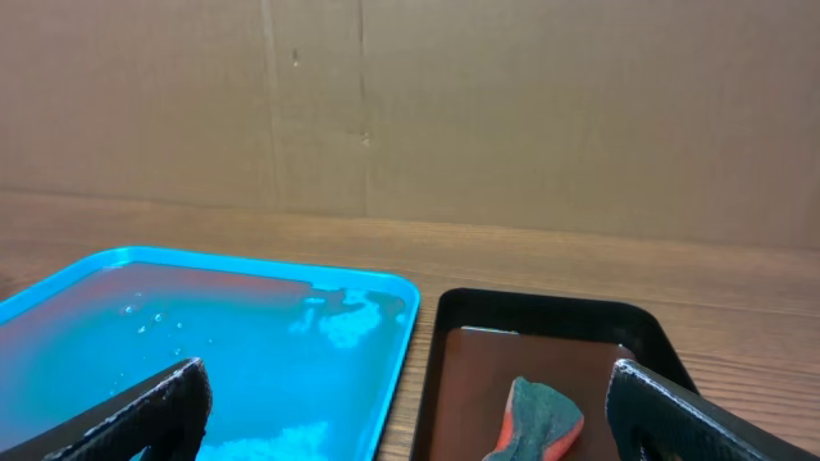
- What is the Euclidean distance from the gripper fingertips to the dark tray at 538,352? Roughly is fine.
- 31 cm
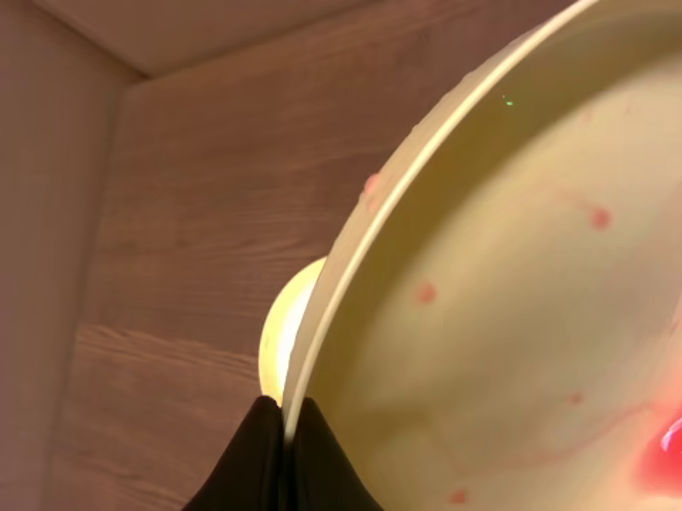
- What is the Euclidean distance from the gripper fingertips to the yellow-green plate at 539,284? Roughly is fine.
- 7 cm
